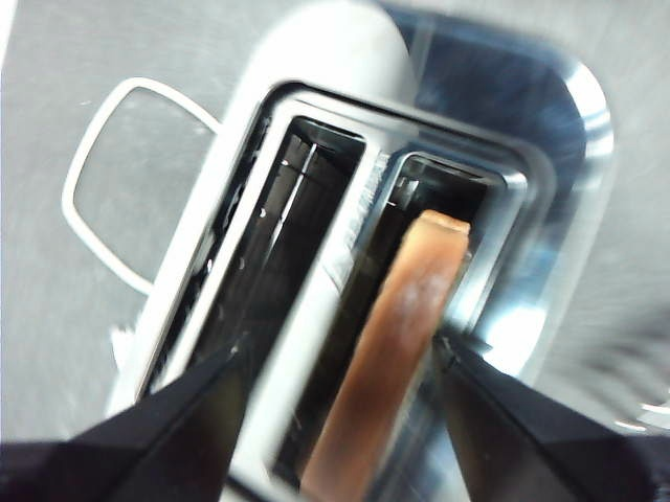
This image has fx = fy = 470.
The spot at <500, 215>: less than 70mm from camera?
Options: Yes | No

No

Hey, which is nearer the camera, the spot at <481, 311> or the bread located at <404, 345>?
Options: the spot at <481, 311> | the bread located at <404, 345>

the bread located at <404, 345>

The spot at <469, 329> is further than the spot at <84, 450> by how much?
Options: 178mm | 110mm

110mm

Work out how far the spot at <96, 243> is from the camera's viewpoint.
Options: 469mm | 242mm | 1752mm | 906mm

469mm

